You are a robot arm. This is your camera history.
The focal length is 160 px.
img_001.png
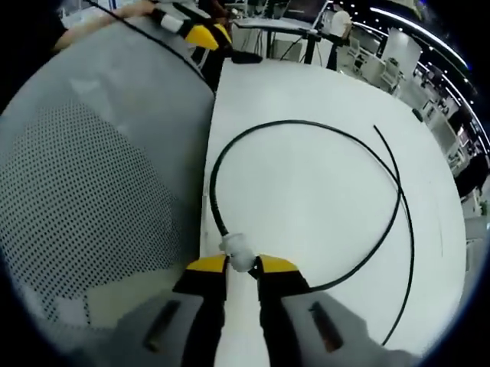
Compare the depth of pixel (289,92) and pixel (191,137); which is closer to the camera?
Pixel (191,137)
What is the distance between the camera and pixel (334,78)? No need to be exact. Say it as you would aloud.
Four hundred ten millimetres
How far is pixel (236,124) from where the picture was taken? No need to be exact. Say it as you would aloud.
Two hundred fifty-nine millimetres
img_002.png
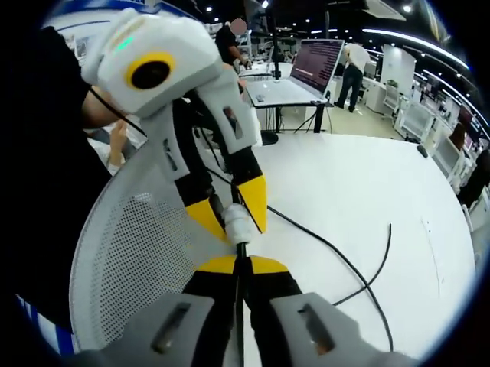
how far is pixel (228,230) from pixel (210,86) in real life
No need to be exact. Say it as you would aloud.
One hundred seven millimetres
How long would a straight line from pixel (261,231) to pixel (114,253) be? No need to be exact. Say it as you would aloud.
One hundred sixty-two millimetres
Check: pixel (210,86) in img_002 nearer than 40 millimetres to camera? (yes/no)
No
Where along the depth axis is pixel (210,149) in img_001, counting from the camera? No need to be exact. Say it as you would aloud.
Two hundred thirty-two millimetres
